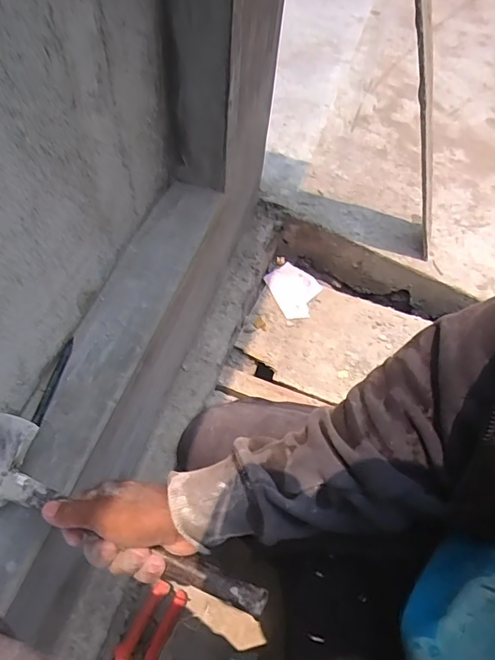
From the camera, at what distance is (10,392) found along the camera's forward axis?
447mm

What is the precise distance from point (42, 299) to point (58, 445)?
144 millimetres

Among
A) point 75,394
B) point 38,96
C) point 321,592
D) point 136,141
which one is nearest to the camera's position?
point 38,96

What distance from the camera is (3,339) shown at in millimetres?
414

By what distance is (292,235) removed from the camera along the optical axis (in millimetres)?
929

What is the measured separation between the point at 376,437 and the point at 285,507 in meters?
0.084

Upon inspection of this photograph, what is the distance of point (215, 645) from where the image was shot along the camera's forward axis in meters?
0.588

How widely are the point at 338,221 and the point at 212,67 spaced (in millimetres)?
435

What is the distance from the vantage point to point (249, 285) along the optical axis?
84.0cm

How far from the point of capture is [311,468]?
0.337 metres

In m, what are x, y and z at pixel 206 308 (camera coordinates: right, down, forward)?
(-0.069, -0.037, 0.790)

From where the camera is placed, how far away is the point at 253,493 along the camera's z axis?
0.345 metres

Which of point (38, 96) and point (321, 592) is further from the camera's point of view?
point (321, 592)

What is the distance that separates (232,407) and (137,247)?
9.63 inches

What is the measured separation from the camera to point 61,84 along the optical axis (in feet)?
1.252

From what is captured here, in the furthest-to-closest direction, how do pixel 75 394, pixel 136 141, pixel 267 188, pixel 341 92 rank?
pixel 341 92, pixel 267 188, pixel 136 141, pixel 75 394

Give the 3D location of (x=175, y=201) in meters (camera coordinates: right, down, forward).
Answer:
(-0.101, -0.180, 0.655)

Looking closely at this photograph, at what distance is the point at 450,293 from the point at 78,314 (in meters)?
0.674

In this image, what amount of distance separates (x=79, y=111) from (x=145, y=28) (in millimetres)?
141

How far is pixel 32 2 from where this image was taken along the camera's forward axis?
1.052 feet

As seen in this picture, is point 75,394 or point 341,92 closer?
point 75,394

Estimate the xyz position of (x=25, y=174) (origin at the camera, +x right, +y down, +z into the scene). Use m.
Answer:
(-0.178, -0.125, 0.374)

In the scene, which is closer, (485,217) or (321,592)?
(321,592)
